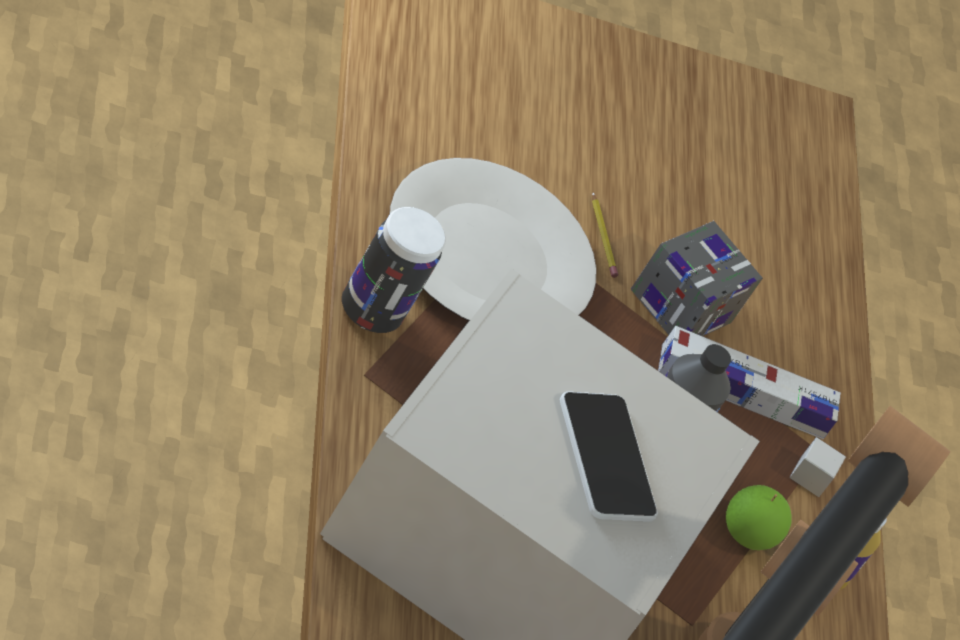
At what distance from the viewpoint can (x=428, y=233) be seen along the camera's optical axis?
3.60m

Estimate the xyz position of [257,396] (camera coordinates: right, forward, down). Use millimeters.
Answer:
(-308, 4828, 106)

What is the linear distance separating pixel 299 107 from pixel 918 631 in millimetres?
1197

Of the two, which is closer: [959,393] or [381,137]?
[381,137]

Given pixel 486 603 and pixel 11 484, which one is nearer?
pixel 486 603

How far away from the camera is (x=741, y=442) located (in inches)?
138.97

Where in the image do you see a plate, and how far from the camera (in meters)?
(498, 234), 3.832 meters

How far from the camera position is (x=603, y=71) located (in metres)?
4.08

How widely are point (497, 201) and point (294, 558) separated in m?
0.97

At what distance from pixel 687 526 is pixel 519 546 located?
182 mm

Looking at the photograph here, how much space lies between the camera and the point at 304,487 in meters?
4.76

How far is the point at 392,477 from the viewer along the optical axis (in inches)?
133.07

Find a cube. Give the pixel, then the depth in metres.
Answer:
[817,467], 3.752 metres

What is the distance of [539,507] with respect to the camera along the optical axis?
3.37m

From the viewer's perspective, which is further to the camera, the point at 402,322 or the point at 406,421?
the point at 402,322

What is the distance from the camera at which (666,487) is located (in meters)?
3.45

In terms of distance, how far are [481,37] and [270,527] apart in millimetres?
942

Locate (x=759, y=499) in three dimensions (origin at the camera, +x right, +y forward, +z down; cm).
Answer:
(29.3, 365.4, 18.8)

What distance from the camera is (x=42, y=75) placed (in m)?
5.05
